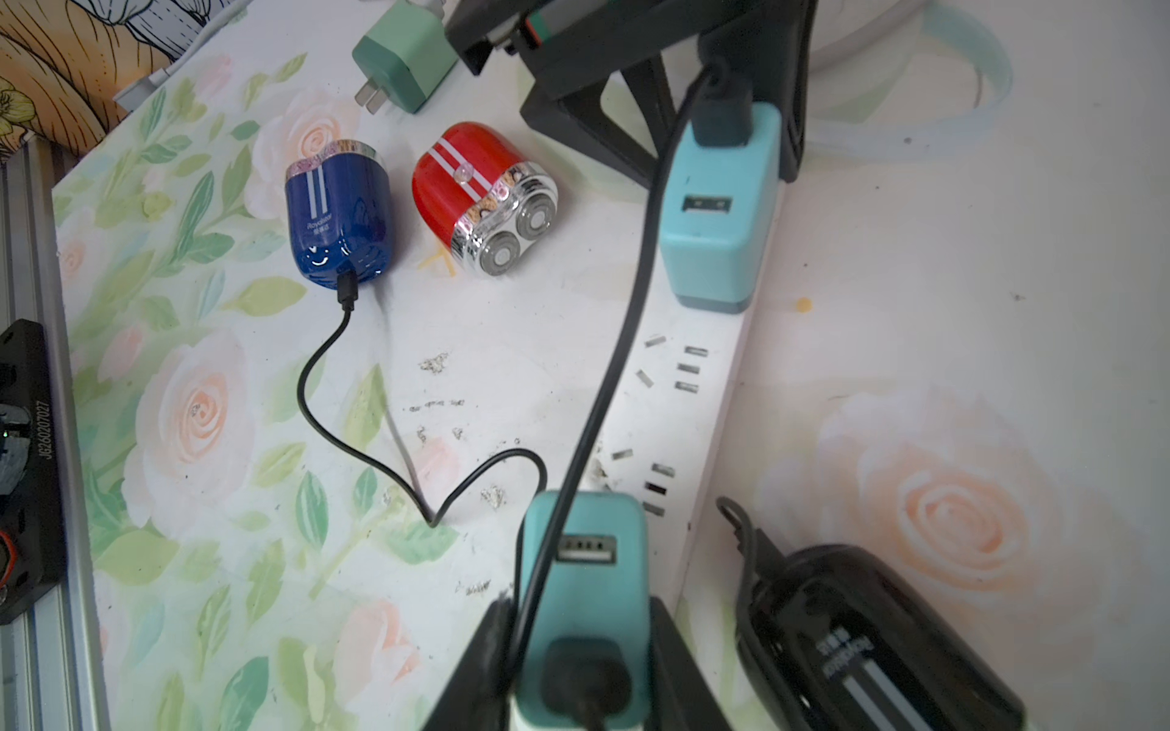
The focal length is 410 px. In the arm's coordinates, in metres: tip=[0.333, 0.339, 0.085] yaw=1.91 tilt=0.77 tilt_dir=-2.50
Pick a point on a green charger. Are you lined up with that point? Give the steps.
Green charger: at (404, 54)
Going straight down, the gripper lands at: (577, 616)
Gap right in the picture ≈ -0.118 m
Gap up in the picture ≈ 0.255 m
Picture right, in the arm's axes = (cos(yaw), sin(yaw)) = (cos(1.91), sin(1.91)) = (-0.333, 0.943)
Picture up, in the arm's axes = (-sin(yaw), cos(yaw)) = (-0.943, -0.333)
Move = gap right * picture right + gap up * picture up = -0.118 * (-0.333, 0.943) + 0.255 * (-0.943, -0.333) = (-0.201, -0.196) m
New position = tip + move = (0.333, 0.339) + (-0.201, -0.196) = (0.132, 0.143) m
Distance to move = sqrt((-0.201)^2 + (-0.196)^2) = 0.281 m
Lined up (within 0.02 m)? 0.281 >= 0.02, so no
